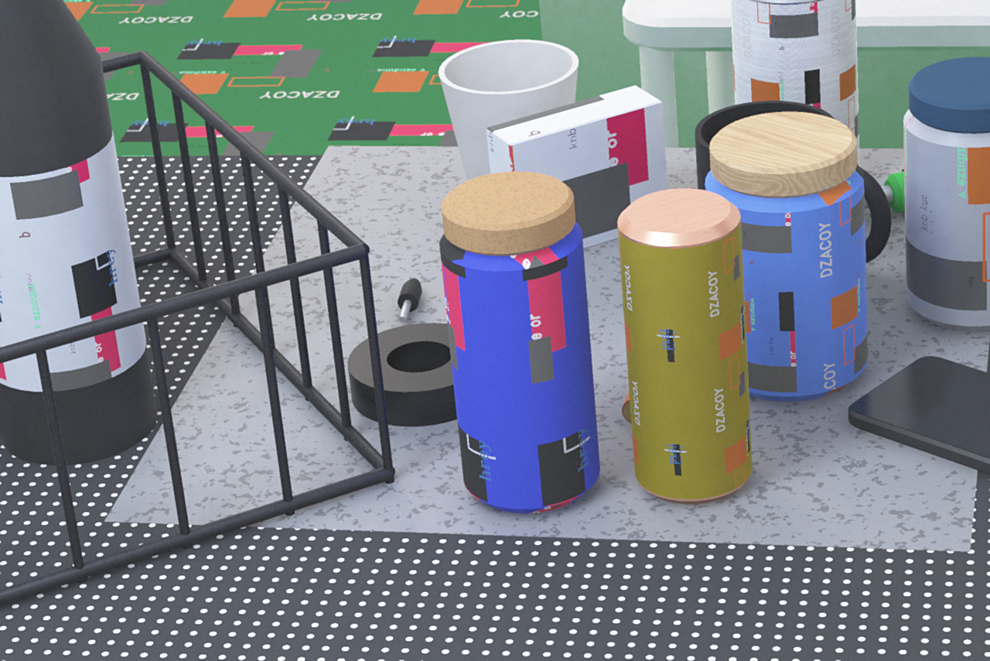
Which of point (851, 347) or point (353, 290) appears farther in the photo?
point (353, 290)

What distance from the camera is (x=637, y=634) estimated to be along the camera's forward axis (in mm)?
1164

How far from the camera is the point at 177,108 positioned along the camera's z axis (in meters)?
1.431

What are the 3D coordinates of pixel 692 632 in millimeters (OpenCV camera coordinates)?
(82, 125, 1161)

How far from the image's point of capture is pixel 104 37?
3.671m

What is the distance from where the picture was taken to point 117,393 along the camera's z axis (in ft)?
4.341

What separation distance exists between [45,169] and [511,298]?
22.6 centimetres

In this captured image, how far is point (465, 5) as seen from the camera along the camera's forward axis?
3667 mm

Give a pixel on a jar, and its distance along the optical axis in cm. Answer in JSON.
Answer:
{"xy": [797, 250], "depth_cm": 128.2}

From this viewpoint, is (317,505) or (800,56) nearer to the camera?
(317,505)

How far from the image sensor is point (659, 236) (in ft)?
3.906

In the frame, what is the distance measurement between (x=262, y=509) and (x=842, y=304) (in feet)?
0.933

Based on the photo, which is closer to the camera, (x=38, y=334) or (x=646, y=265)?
(x=646, y=265)

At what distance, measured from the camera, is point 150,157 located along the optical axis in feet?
5.400

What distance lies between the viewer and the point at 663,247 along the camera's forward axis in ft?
3.901

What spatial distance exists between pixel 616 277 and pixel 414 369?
13.8cm

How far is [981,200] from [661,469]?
0.718 ft

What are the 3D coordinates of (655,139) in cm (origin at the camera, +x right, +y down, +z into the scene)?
(8.5, -10.1, 148.3)
